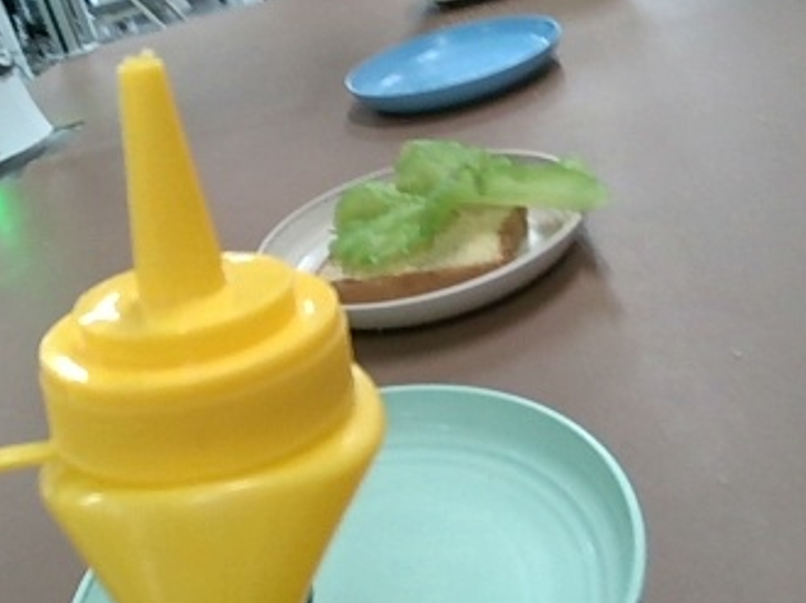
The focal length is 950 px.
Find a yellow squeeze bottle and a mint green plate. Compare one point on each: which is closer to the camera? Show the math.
Yellow squeeze bottle: pixel (211, 404), depth ≈ 10.0 cm
Mint green plate: pixel (482, 570), depth ≈ 32.3 cm
Depths: 10.0 < 32.3
Closer to the camera: yellow squeeze bottle
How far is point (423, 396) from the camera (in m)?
0.391
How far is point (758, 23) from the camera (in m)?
0.785
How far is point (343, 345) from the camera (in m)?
0.111
